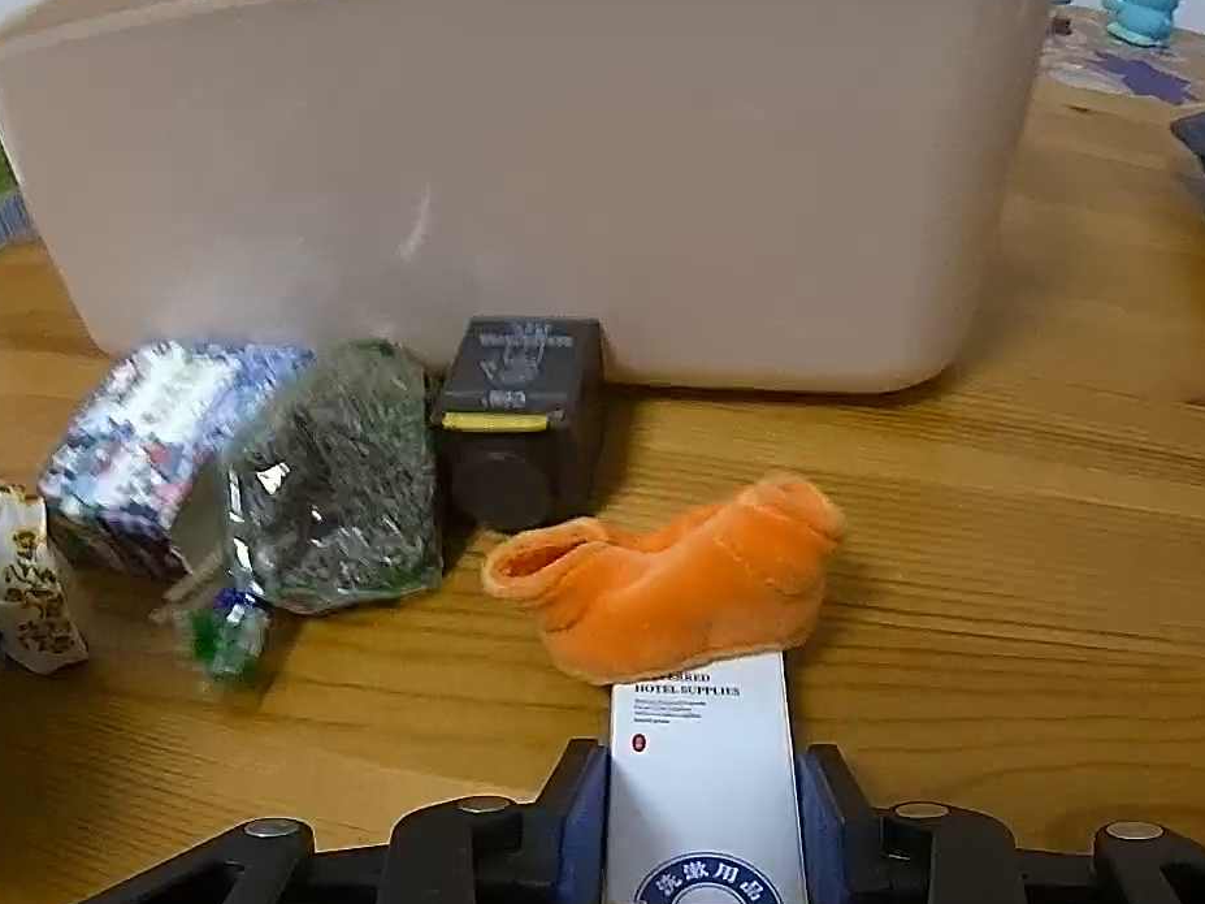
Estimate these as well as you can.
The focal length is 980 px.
[request] Does hugging the left side of the frame give less or more clearance from the blue figurine than hugging the right side?
1: more
2: less
[reply] 1
[request] If the photo were rotated 180 degrees, which side of the orange sock at column 729, row 578 would the blue figurine be on, left or right?
1: right
2: left
[reply] 2
[request] Reading the picture as a north-up map, is the blue figurine further south than the orange sock at column 729, row 578?
1: no
2: yes
[reply] 1
